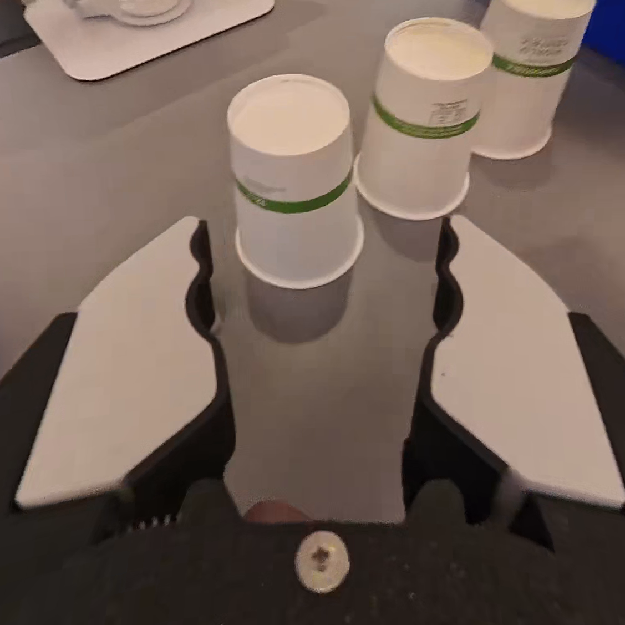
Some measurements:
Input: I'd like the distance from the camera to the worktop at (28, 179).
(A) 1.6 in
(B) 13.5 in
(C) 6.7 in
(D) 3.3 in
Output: (B)
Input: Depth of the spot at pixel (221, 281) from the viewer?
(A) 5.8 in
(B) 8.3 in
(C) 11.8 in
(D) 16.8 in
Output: (C)
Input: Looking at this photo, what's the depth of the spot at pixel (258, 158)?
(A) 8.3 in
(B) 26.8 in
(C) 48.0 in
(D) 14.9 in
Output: (A)
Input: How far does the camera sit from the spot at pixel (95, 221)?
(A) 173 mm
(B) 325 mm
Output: (B)
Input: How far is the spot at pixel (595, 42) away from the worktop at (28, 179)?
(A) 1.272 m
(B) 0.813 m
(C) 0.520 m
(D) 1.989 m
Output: (C)
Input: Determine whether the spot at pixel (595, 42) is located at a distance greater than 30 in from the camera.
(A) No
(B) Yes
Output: (A)
